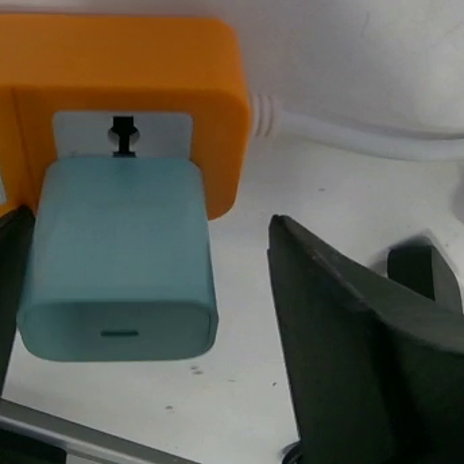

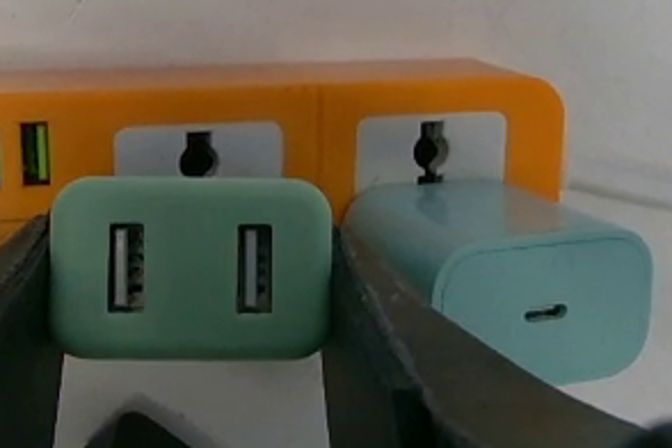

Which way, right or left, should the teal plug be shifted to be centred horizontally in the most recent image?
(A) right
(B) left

B

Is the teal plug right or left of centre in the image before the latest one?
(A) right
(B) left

B

